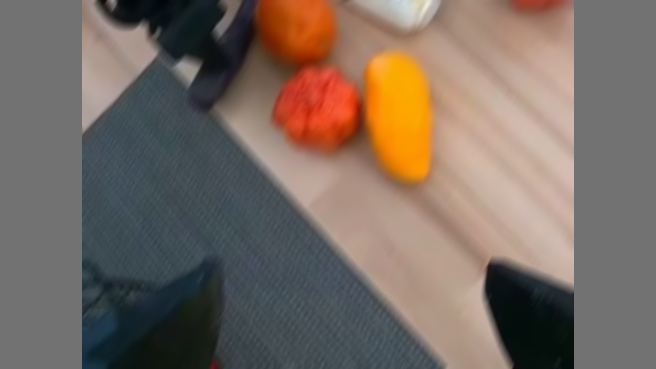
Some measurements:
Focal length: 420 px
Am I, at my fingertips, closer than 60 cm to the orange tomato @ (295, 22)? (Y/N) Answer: Y
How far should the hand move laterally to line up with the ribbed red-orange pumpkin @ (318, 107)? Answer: left 1.4 cm
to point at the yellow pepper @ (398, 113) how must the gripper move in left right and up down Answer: right 5.3 cm, up 0.3 cm
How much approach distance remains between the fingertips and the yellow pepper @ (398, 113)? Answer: approximately 26.0 cm
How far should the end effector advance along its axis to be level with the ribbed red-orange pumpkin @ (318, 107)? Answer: approximately 27.1 cm
